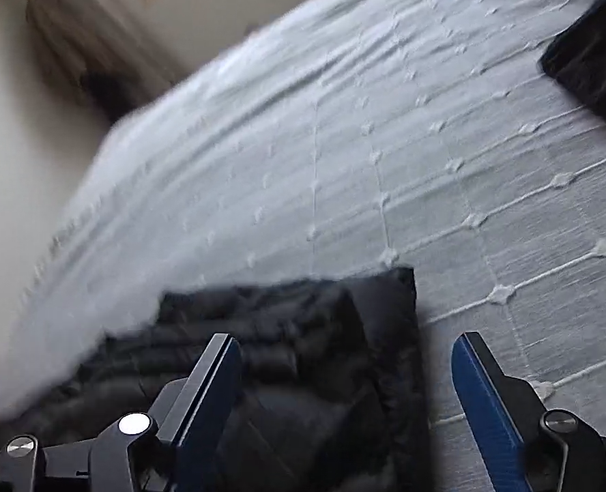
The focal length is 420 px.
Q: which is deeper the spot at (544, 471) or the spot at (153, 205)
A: The spot at (153, 205)
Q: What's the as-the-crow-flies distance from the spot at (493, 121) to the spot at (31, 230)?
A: 2020 millimetres
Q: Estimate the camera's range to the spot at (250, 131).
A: 705 millimetres
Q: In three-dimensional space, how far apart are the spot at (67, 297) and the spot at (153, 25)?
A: 2037 millimetres
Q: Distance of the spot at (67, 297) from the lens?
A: 773 millimetres
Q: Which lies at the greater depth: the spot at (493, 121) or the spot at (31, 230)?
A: The spot at (31, 230)
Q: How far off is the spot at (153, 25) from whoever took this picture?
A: 2184 millimetres
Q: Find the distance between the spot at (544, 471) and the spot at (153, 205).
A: 787 millimetres
